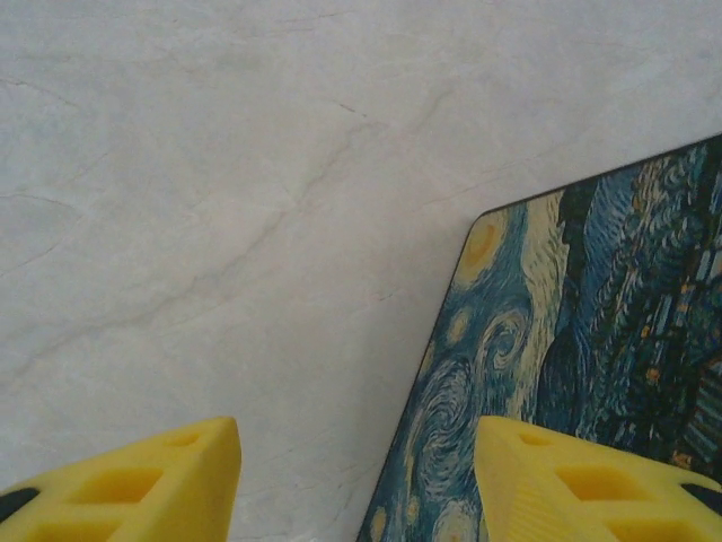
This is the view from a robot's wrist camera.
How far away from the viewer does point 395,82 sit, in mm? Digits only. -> 272
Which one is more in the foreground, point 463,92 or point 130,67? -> point 130,67
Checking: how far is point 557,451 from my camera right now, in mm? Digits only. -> 73
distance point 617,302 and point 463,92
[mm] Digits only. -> 189
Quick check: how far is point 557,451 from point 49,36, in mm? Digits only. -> 296
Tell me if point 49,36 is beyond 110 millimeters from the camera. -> yes
